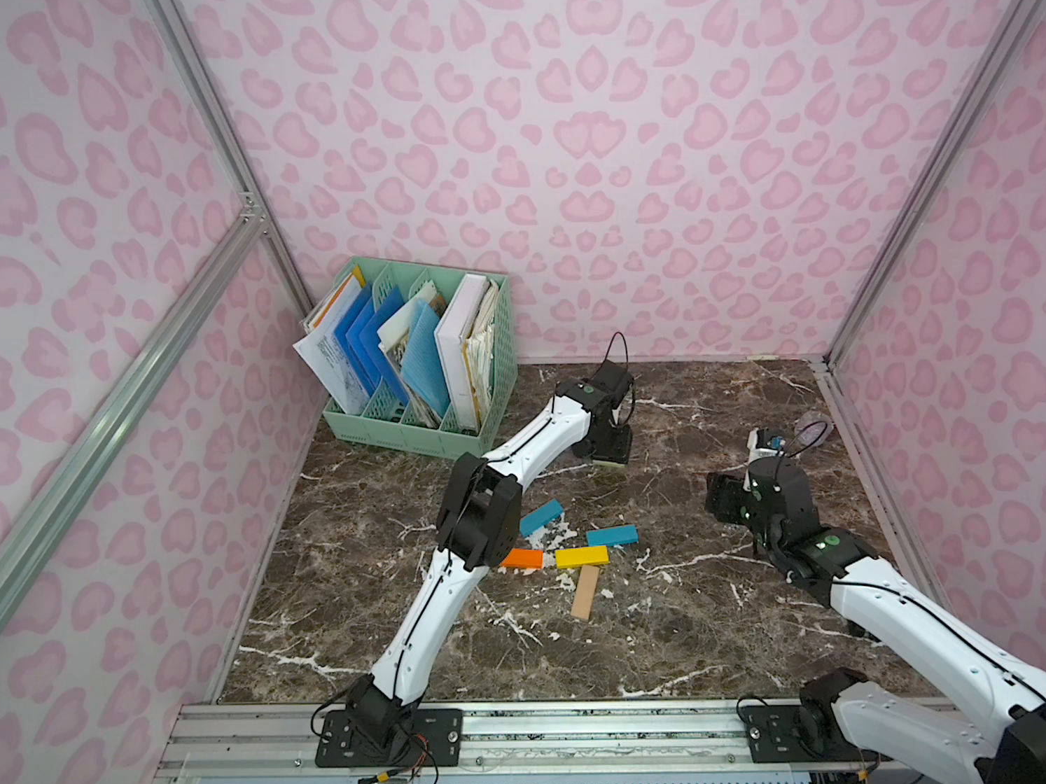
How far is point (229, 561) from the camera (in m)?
0.90
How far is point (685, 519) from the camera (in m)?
0.98
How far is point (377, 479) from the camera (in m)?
1.04
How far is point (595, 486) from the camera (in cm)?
102.5
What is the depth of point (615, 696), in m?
0.79
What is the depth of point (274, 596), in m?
0.89
